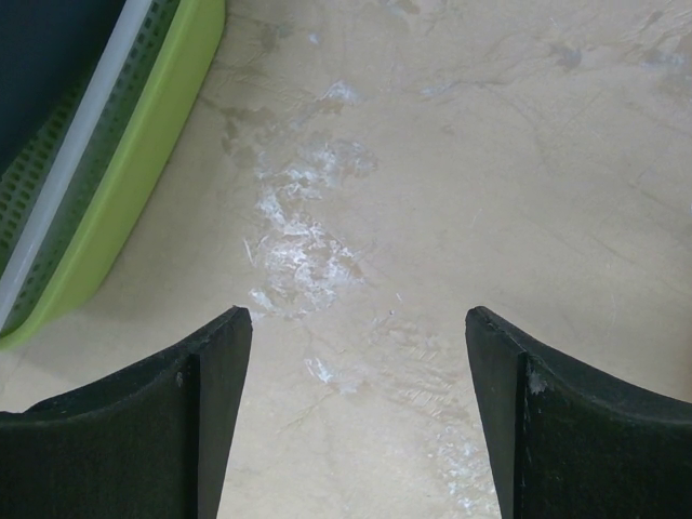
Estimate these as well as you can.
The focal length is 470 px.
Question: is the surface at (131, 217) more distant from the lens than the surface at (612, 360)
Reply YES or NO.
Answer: YES

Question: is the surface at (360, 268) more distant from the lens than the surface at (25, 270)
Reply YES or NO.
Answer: YES

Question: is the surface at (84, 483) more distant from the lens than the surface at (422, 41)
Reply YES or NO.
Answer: NO

